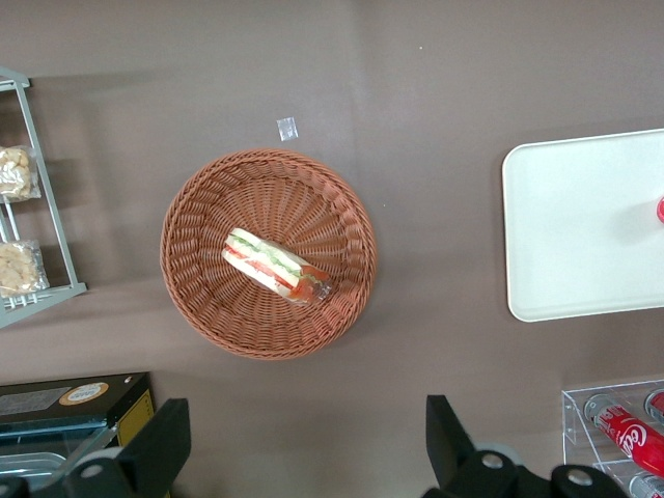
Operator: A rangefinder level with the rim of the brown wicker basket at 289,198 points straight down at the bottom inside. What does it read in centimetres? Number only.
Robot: 5
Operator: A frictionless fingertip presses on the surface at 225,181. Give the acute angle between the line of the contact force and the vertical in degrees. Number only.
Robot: 59
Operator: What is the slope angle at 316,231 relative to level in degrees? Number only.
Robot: 1
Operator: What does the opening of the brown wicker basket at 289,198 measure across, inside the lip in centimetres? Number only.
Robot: 27
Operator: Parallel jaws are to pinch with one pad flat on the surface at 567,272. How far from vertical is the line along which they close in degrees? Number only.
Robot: 1
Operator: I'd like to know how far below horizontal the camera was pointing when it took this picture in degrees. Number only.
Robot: 81
